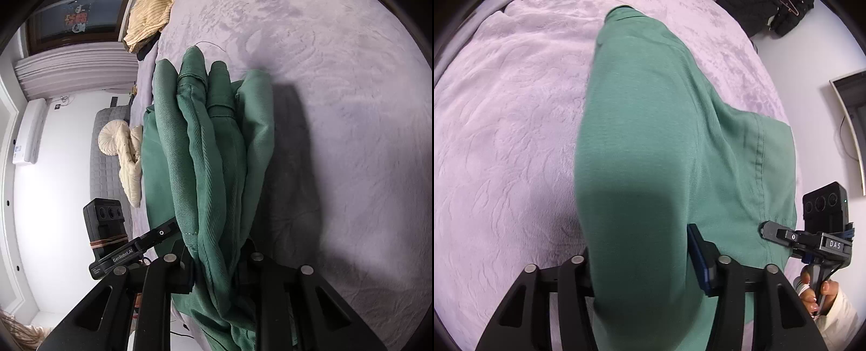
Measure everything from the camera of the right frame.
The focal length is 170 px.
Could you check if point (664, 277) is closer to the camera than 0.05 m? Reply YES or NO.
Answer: NO
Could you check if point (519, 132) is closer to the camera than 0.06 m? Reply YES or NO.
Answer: NO
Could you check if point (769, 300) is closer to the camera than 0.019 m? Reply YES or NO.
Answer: NO
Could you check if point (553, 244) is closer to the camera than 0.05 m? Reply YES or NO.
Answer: NO
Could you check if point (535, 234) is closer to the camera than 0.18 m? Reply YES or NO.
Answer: YES
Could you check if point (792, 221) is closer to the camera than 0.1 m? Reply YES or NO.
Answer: NO
